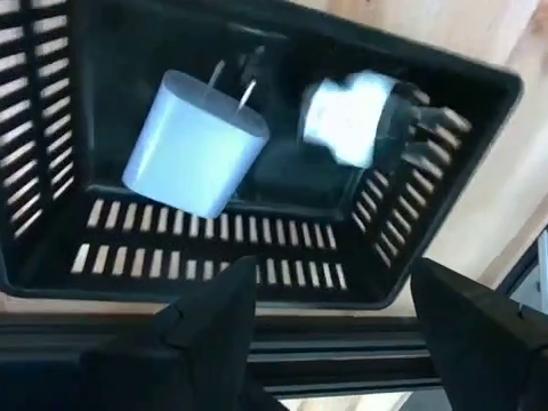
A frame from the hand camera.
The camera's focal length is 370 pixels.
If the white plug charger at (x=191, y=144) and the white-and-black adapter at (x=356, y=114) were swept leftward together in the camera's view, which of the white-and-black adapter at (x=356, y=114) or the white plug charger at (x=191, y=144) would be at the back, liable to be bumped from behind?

the white-and-black adapter

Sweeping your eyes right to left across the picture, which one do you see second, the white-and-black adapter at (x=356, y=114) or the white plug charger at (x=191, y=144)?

the white plug charger

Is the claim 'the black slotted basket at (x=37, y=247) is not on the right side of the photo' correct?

yes

